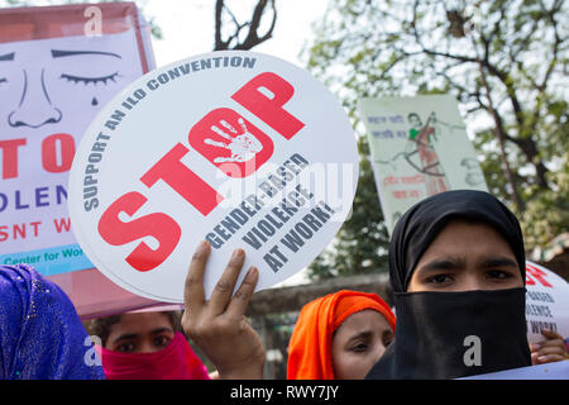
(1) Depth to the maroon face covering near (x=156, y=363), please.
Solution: 1305 millimeters
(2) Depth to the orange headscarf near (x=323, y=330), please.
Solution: 1268 millimeters
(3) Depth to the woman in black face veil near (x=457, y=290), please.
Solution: 937 millimeters
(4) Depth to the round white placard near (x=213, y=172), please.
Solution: 860 millimeters
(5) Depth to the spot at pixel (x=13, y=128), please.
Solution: 1164 millimeters
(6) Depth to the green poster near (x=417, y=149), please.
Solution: 2112 millimeters
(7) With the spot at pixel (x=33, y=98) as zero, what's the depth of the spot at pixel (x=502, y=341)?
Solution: -262 millimeters
